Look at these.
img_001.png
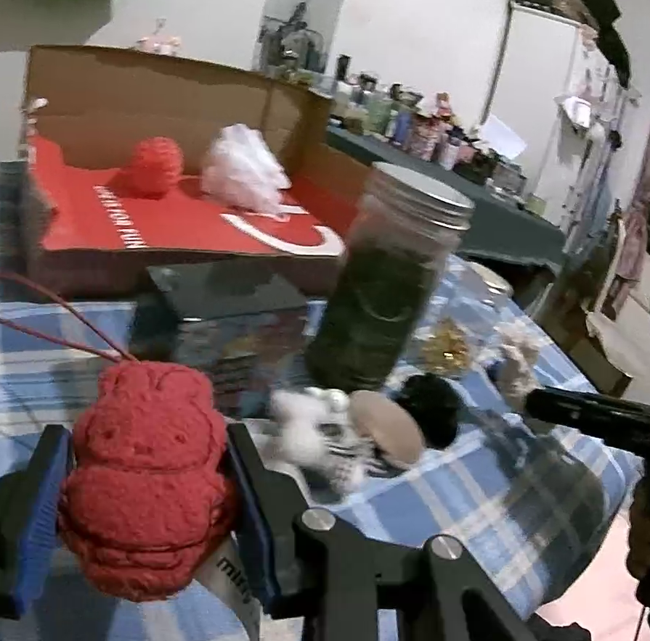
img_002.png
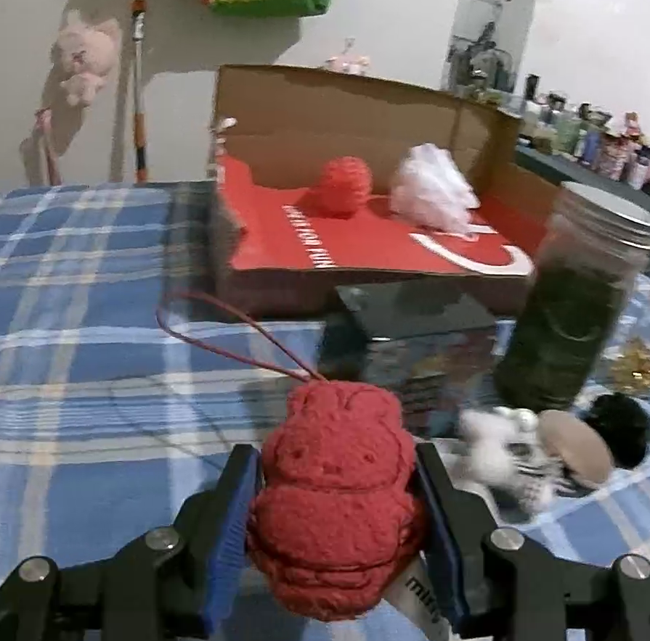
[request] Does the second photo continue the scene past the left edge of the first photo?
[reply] Yes
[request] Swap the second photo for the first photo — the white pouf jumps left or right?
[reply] Left
